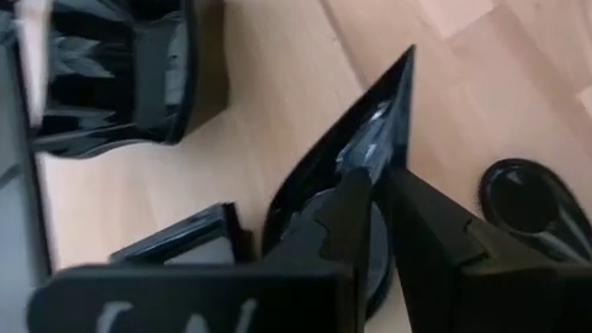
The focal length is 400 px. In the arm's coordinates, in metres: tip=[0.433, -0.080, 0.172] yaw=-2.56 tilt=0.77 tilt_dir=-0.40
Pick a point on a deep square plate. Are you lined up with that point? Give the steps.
Deep square plate: at (132, 28)
Where the gripper would land if lowered vertically: (490, 211)
Gap right in the image ≈ -0.130 m
Gap up in the image ≈ 0.083 m
Image right, in the arm's axes = (cos(yaw), sin(yaw)) = (cos(-2.56), sin(-2.56)) = (-0.836, -0.549)
Image up, in the arm's axes = (-sin(yaw), cos(yaw)) = (0.549, -0.836)
Move = gap right · image right + gap up · image up = -0.130 · (-0.836, -0.549) + 0.083 · (0.549, -0.836) = (0.154, 0.002) m
Target = tip + move = (0.433, -0.080) + (0.154, 0.002) = (0.587, -0.078) m
Length of the move = √(0.154² + 0.002²) = 0.154 m
Lined up (within 0.02 m)? 0.154 ≥ 0.02, so no
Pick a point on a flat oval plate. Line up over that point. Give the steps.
Flat oval plate: at (533, 200)
Where the gripper would land if lowered vertically: (490, 211)
Gap right in the image ≈ 0.027 m
Gap up in the image ≈ 0.006 m
Image right, in the arm's axes = (cos(yaw), sin(yaw)) = (cos(-2.56), sin(-2.56)) = (-0.836, -0.549)
Image up, in the arm's axes = (-sin(yaw), cos(yaw)) = (0.549, -0.836)
Move = gap right · image right + gap up · image up = 0.027 · (-0.836, -0.549) + 0.006 · (0.549, -0.836) = (-0.019, -0.020) m
Target = tip + move = (0.433, -0.080) + (-0.019, -0.020) = (0.414, -0.100) m
Length of the move = √((-0.019)² + (-0.020)²) = 0.028 m
Lined up before moving (within 0.02 m)? 0.028 ≥ 0.02, so no
